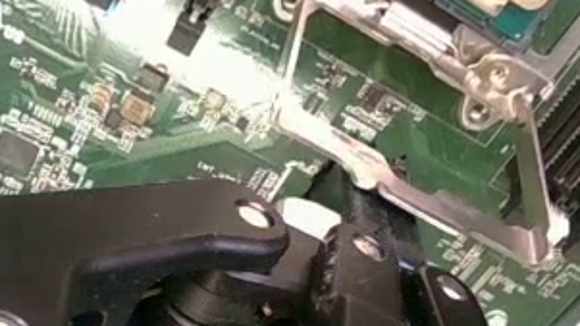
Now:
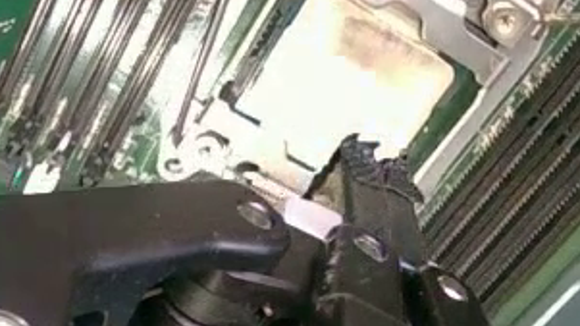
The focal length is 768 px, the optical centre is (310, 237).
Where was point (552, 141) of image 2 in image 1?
out of view
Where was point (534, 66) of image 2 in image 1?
out of view
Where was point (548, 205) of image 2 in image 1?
out of view
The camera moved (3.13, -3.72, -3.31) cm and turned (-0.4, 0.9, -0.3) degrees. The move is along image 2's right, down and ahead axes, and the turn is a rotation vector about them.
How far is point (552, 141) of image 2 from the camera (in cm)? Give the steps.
Same point in image 1: out of view, so can't triangulate
Depth by eye ≈ 21.0 cm
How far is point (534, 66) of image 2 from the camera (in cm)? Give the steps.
Same point in image 1: out of view, so can't triangulate
Depth by eye ≈ 20.0 cm
